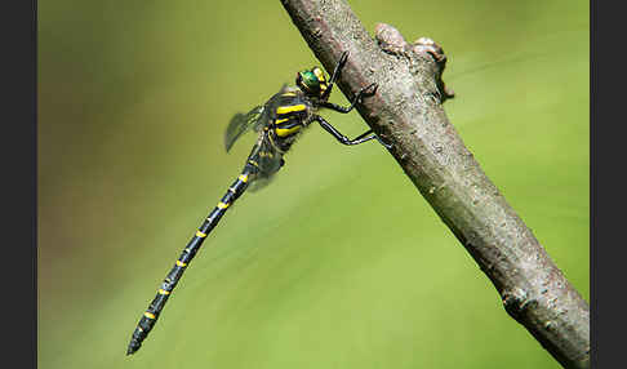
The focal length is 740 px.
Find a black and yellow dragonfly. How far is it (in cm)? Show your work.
Location: (261, 161)
Edge pixels: (127, 352), (346, 53)
Span in pixels = √((346 − 127)² + (352 − 53)²) = 371 px
Real span ≈ 8.0 cm
Distance from the camera = focal length × real span / span in pixels = 740 × 8.0 / 371 = 16.0 cm
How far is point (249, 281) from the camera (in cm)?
15.0
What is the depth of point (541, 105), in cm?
14.7
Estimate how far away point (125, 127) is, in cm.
22.4
